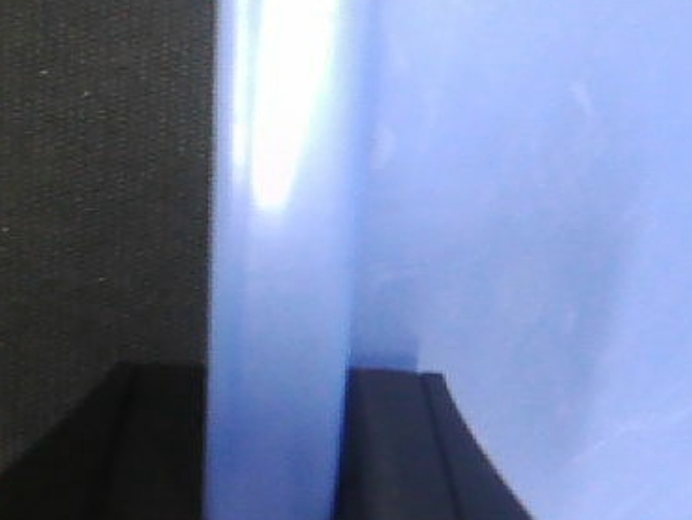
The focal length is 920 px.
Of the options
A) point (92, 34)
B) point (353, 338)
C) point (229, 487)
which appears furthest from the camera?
point (92, 34)

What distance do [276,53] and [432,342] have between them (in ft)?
0.21

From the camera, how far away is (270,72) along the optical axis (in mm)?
85

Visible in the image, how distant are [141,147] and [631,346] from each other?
112 mm

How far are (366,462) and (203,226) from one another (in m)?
0.12

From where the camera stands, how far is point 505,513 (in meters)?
0.09

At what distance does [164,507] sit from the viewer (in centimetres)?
8.4

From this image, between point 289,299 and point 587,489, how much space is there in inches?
3.01

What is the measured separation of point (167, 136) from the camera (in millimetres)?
201

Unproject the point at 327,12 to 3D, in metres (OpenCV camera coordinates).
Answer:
(-0.002, -0.024, 0.091)

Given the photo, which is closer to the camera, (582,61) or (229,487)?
(229,487)

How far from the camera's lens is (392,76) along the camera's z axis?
0.12 m

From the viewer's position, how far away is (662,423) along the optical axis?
0.487 ft

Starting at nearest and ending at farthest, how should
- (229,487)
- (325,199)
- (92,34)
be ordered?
(229,487) < (325,199) < (92,34)

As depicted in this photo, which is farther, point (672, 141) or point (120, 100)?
point (120, 100)

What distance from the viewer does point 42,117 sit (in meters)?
0.20

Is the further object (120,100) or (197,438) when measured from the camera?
(120,100)

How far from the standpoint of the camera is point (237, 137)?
0.09 metres

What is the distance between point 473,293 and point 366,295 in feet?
0.05

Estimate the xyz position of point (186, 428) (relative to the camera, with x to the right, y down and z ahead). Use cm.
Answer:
(-1.6, 1.7, 9.1)

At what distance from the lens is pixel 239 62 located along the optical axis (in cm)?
8.6

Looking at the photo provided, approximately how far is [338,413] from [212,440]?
0.01m

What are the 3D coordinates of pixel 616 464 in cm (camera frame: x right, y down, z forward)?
(4.1, 3.1, 14.9)
